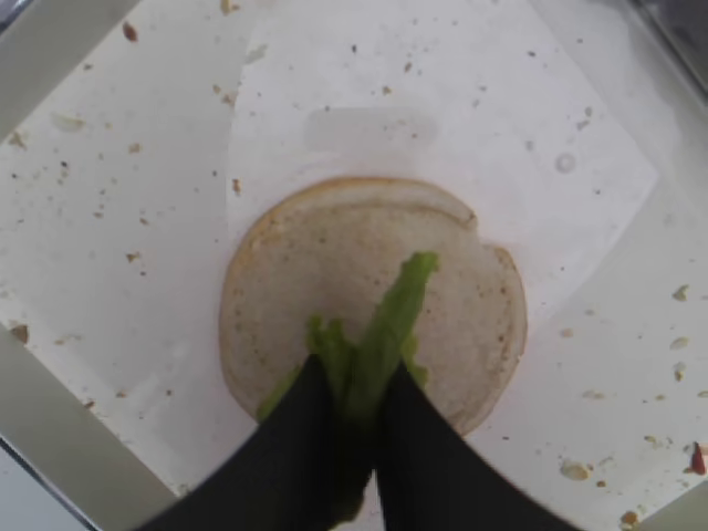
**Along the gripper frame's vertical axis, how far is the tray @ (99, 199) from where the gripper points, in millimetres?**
Move 26 mm up.

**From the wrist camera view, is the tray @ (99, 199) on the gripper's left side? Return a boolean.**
True

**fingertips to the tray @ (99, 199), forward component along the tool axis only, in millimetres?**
Looks like 66 mm.

